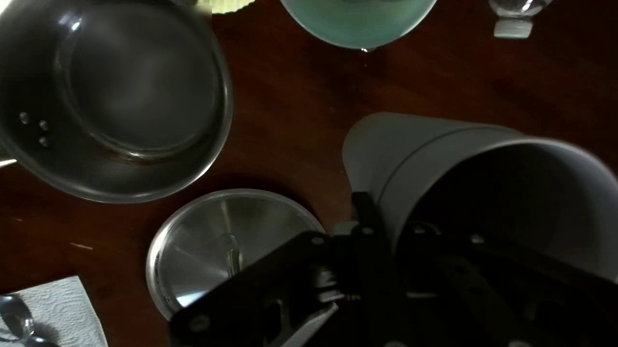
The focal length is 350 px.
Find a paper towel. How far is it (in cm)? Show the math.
Location: (67, 323)
Opposite edges: (35, 331), (91, 305)
Size in pixels = √((91 − 35)² + (331 − 305)²) = 62 px
Real size ≈ 6.2 cm
Depth = focal length × real size / size in pixels = 350 × 6.2 / 62 = 35.0 cm
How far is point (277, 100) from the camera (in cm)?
32.8
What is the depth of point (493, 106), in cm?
36.8
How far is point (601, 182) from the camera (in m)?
0.14
